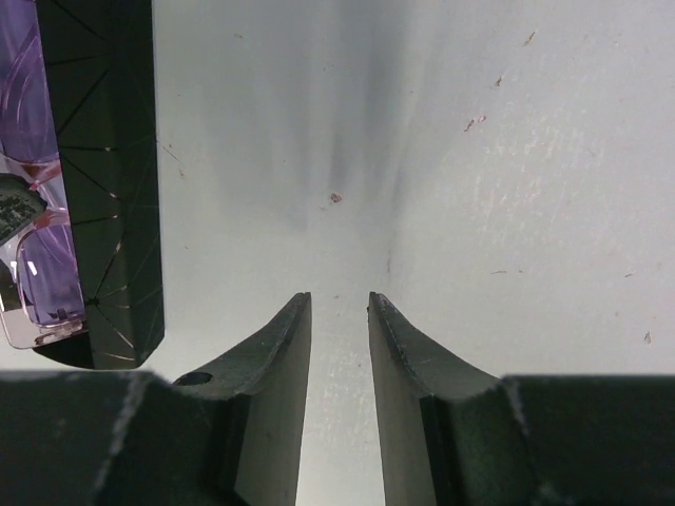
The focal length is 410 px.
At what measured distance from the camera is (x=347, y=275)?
0.18 metres

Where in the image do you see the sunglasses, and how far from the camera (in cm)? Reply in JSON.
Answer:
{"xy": [37, 273], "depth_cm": 16.7}

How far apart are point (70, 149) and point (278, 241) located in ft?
0.27

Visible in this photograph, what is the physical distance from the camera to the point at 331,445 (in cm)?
23.4

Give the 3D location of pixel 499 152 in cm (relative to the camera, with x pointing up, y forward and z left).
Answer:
(3.7, 14.8, -5.7)

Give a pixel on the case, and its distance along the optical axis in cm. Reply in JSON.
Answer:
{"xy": [105, 158], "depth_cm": 13.7}

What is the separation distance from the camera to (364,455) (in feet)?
0.77

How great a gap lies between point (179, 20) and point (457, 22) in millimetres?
96

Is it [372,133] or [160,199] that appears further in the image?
[160,199]

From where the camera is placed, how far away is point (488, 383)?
0.07 meters

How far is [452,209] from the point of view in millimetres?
160

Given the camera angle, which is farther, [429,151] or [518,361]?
[518,361]

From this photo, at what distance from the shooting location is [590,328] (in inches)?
6.87

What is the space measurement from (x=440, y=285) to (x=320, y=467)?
14.4 cm

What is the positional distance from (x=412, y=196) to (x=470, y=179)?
0.073ft

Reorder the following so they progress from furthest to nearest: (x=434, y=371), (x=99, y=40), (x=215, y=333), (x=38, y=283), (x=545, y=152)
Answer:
(x=215, y=333) → (x=38, y=283) → (x=545, y=152) → (x=99, y=40) → (x=434, y=371)

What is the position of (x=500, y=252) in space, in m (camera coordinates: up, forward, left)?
(0.001, 0.165, -0.064)

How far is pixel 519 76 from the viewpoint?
136 mm

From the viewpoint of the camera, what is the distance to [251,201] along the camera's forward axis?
172 mm
